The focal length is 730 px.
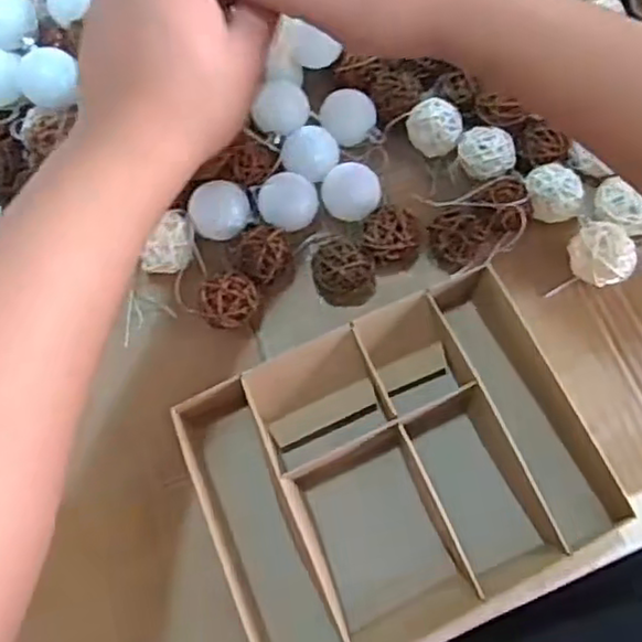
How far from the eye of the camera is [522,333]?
1.399 feet

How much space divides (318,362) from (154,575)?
0.492 ft

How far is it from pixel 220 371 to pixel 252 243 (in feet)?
0.274

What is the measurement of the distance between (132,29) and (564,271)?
0.302m

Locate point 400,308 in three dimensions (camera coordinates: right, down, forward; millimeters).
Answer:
(50, -9, 436)

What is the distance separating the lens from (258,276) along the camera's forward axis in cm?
46.5

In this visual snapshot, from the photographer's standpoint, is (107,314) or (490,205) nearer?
(107,314)

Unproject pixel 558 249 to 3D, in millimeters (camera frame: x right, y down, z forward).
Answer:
(158, -48, 465)

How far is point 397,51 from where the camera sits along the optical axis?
0.334 m

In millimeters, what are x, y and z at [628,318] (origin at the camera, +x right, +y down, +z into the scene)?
(202, -3, 461)

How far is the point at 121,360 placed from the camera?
483mm

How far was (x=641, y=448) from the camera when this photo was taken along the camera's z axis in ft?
1.424

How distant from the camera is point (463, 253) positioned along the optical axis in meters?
0.460

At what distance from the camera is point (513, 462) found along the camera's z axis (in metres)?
0.409

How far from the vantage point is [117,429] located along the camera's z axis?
468 mm

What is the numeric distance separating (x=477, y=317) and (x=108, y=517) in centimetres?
25.2

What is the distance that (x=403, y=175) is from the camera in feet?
1.642

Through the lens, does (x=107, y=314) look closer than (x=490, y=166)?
Yes

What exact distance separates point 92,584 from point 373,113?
341mm

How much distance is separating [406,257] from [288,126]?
0.413 ft
